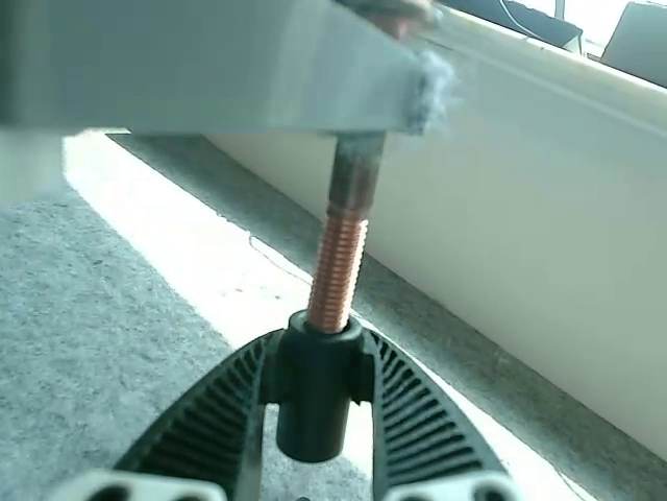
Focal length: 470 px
**Question:** For the log: distance between the point at (644,377) and the black sleeve at (314,402) (centimeters)? Return JSON.
**Answer:** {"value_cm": 41.1}

**Question:** For the log: distance between the point at (623,40) and the point at (611,481) (centimeters)? Return JSON.
**Answer:** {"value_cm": 35.3}

**Question:** For the log: distance between the point at (90,357) and the point at (520,277) (centimeters)? Return JSON.
**Answer:** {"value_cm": 37.9}

**Question:** For the log: distance between the point at (184,230) and the point at (270,73) (centimeters)? Return JSON.
**Answer:** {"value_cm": 42.0}

